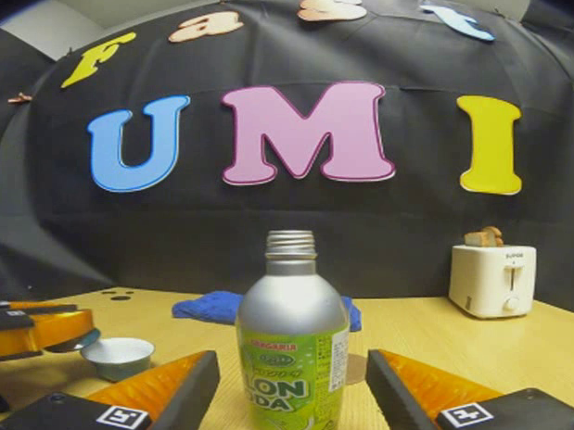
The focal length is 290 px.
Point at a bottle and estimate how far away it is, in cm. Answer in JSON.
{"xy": [291, 316], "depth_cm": 14.6}
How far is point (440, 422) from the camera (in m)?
0.07
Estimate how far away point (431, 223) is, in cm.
59.2
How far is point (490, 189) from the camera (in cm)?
54.0
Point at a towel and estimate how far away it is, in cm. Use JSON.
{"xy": [212, 309], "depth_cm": 53.0}
